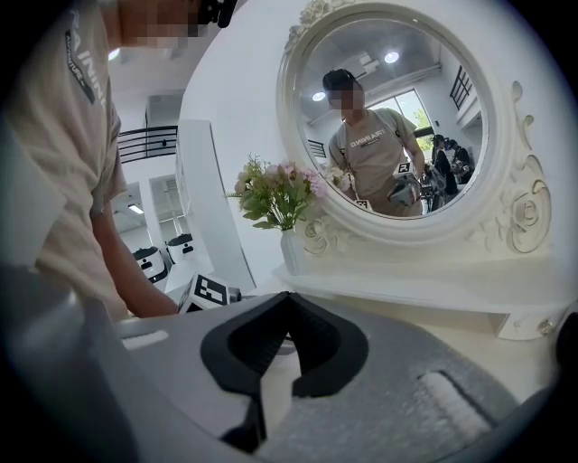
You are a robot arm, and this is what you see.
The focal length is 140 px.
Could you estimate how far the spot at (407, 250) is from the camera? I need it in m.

Around 0.235 m.

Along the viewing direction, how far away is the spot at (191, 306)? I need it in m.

Approximately 0.138 m.

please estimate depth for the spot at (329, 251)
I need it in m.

Maybe 0.388 m.

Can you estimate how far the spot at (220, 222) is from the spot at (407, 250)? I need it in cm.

Roughly 101.0 cm.

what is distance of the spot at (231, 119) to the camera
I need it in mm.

The camera is 603 mm from the spot at (231, 119).

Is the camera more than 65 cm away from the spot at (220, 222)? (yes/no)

Yes.

